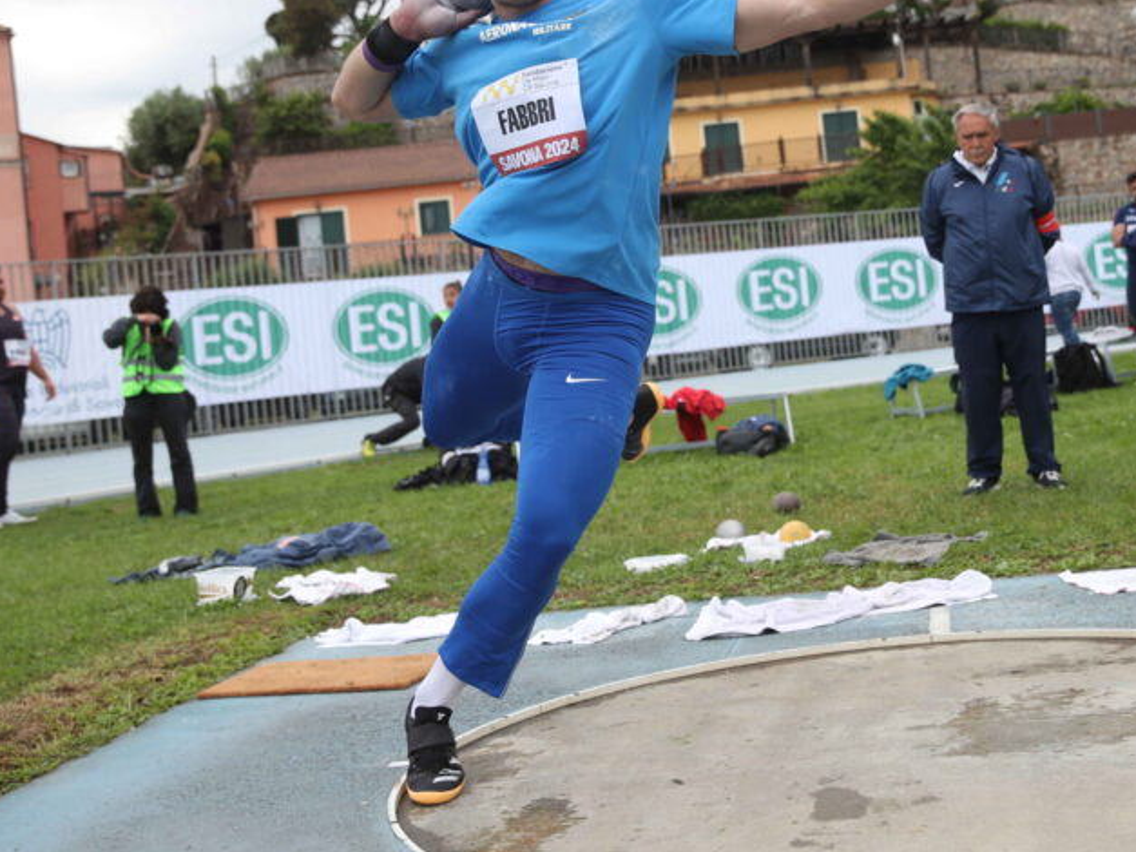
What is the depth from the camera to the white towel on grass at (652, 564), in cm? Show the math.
Edge pixels: (623, 566), (689, 560)
Real size across the line of sight ~ 32.7 cm
Size in pixels = sqrt((689 - 623)**2 + (566 - 560)**2) = 66 px
Focal length ~ 1510 px
Distance = focal length * real size / size in pixels = 1510 * 32.7 / 66 = 748.1 cm
